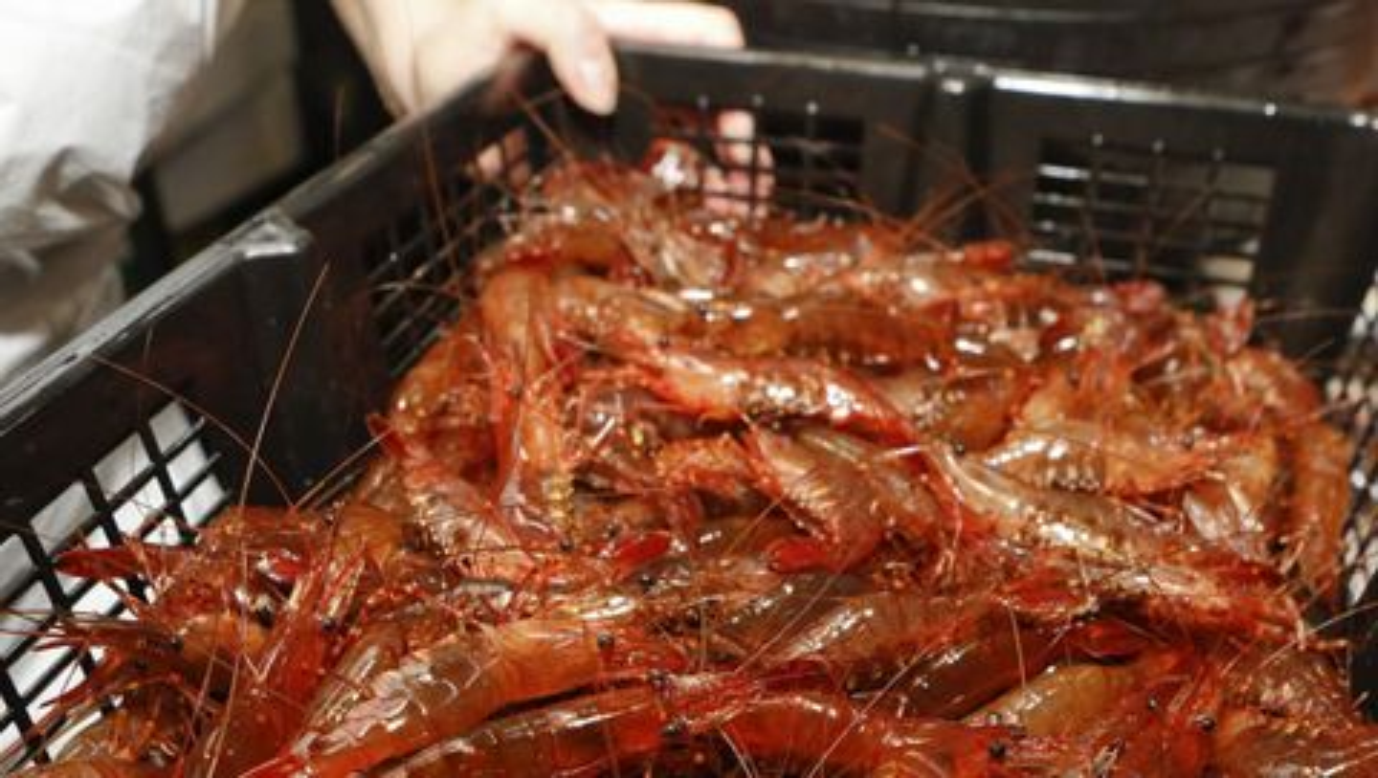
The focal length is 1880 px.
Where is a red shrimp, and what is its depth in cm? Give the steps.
Position in the image: (1121, 549)
Edge pixels: (922, 455), (1299, 627)
Apparent size = √((1299 − 922)² + (627 − 455)²) = 414 px
Actual size ≈ 13.0 cm
Distance from the camera = focal length × actual size ÷ apparent size = 1880 × 13.0 ÷ 414 = 59.0 cm
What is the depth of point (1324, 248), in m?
0.668
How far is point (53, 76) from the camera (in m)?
0.601
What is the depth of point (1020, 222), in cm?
71.2
